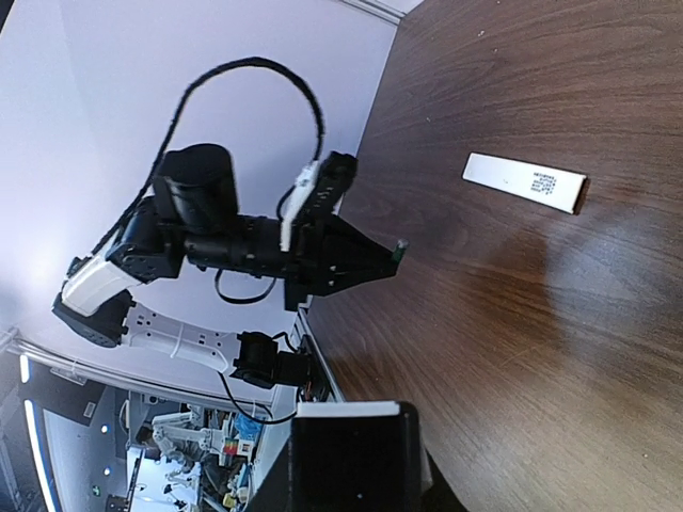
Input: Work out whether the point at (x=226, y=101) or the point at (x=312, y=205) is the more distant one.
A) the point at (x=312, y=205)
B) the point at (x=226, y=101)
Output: B)
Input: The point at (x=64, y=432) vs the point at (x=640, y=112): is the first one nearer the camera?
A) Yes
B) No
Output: B)
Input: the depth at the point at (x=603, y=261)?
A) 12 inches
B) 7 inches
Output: B)
